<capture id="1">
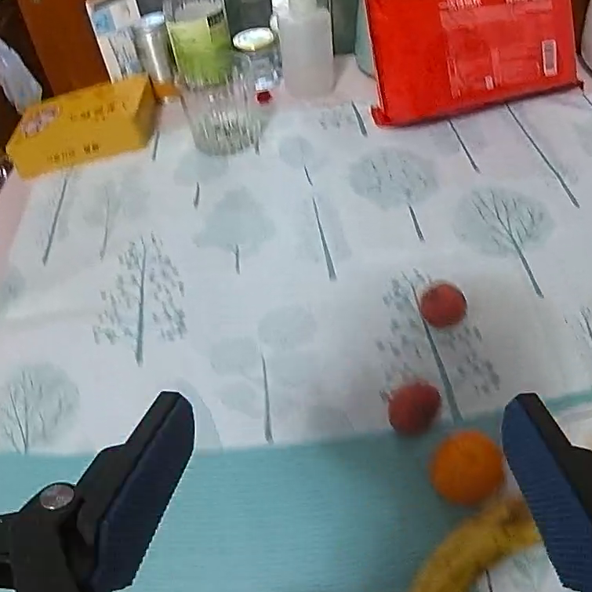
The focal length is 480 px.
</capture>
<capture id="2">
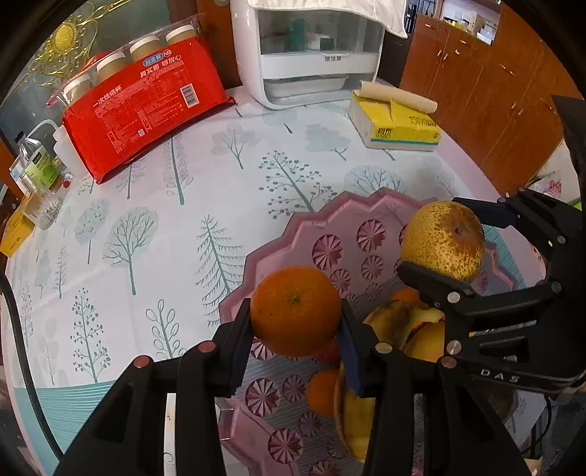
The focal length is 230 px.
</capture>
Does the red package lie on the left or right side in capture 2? left
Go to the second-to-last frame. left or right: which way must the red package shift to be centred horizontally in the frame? left
